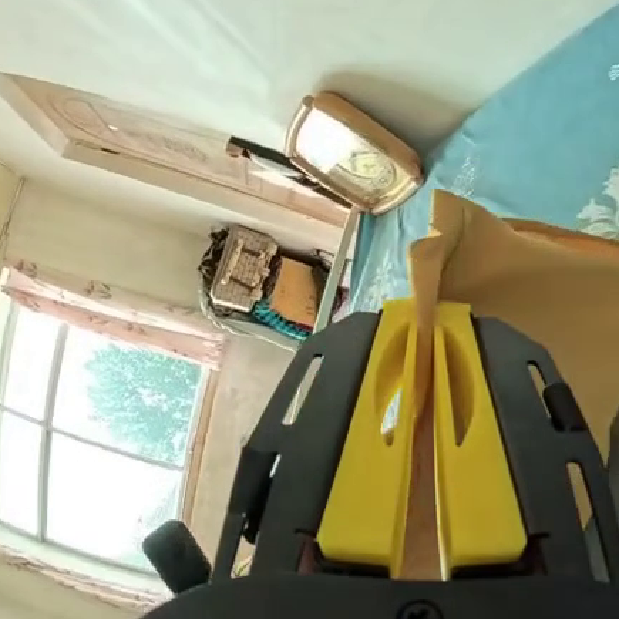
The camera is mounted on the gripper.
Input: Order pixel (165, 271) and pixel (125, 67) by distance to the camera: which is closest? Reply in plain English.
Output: Of pixel (165, 271) and pixel (125, 67), nearest the camera position is pixel (125, 67).
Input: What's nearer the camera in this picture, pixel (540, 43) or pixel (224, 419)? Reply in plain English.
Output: For pixel (540, 43) versus pixel (224, 419), closer to the camera is pixel (540, 43).
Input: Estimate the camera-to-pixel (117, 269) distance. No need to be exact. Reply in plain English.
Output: The depth of pixel (117, 269) is 10 feet.
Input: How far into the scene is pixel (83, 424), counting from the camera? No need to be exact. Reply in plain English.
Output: Seen from the camera, pixel (83, 424) lies at a depth of 11 feet.
